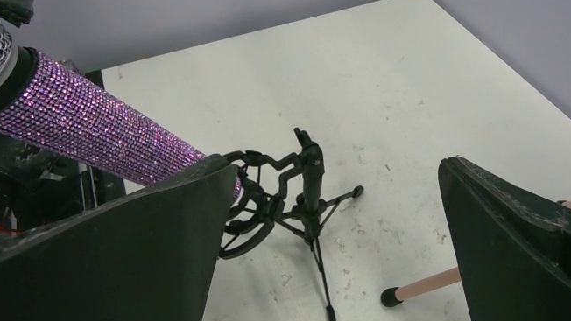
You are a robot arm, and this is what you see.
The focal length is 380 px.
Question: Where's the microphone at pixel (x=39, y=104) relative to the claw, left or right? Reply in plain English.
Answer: Looks like left.

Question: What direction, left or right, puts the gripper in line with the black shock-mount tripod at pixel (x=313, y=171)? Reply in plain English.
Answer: Going by the photo, left.

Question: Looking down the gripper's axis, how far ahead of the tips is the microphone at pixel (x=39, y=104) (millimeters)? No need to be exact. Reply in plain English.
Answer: About 31mm.

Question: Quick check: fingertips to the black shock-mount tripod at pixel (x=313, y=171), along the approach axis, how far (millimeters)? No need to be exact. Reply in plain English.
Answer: That'd be 105mm.

